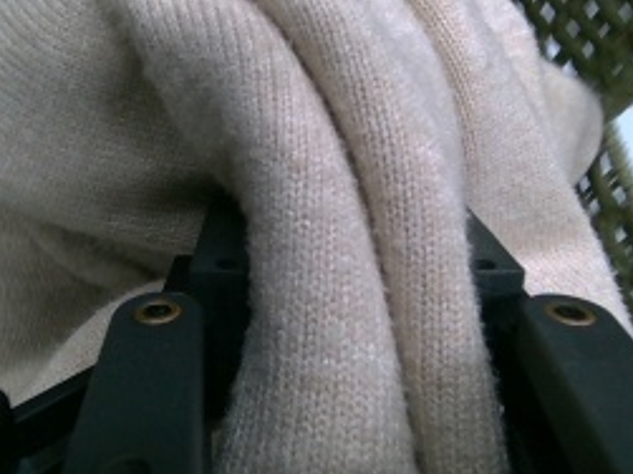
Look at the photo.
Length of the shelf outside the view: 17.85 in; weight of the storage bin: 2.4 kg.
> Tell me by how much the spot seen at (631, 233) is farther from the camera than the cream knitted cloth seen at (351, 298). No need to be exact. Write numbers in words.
one hundred fourteen millimetres
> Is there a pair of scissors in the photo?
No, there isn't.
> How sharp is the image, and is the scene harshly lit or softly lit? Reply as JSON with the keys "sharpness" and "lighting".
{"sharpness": "slightly soft", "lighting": "soft"}
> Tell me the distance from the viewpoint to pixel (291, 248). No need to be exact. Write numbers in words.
seventy-three millimetres
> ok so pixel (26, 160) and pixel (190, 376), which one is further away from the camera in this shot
pixel (26, 160)
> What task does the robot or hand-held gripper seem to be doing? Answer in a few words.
Handling laundry or clothing
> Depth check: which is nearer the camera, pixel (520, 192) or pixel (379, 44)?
pixel (379, 44)
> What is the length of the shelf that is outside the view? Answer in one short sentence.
The shelf is 17.85 in long.
